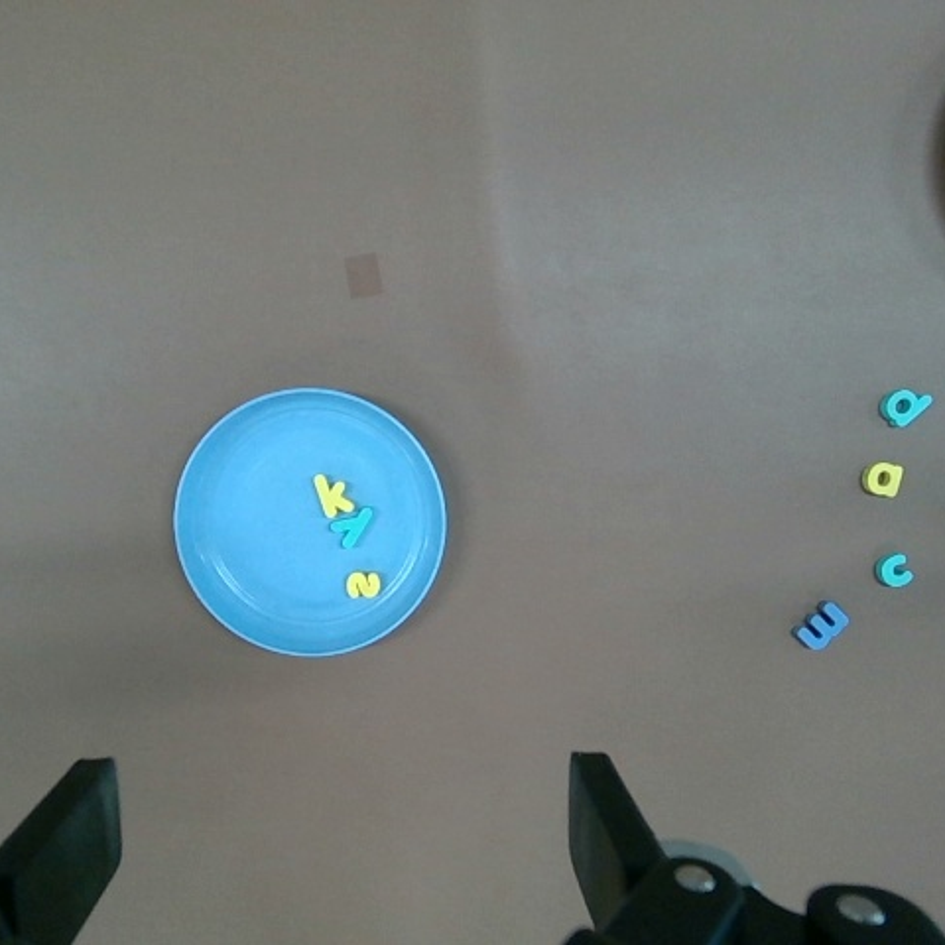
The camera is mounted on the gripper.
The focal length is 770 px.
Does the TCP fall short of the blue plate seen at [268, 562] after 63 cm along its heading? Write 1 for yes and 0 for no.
0

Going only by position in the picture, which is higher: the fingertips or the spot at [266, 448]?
The spot at [266, 448].

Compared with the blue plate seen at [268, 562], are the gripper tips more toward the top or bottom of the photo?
Bottom.

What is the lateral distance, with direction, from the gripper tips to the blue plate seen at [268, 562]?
Left 8.7 cm.

